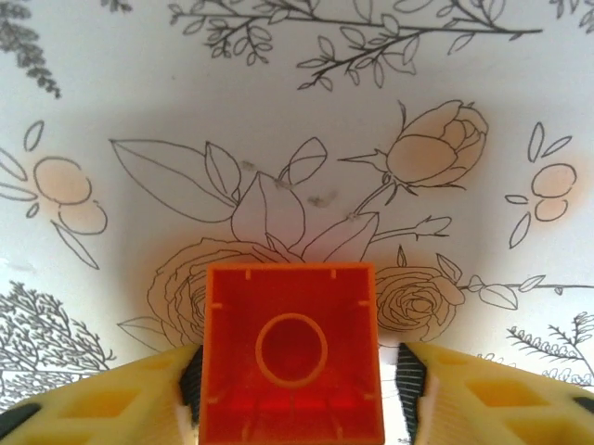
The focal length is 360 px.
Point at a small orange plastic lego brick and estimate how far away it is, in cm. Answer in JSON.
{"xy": [291, 363], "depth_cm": 7.1}
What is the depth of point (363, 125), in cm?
6.6
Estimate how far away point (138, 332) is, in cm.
8.9
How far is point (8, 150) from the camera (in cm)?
6.7
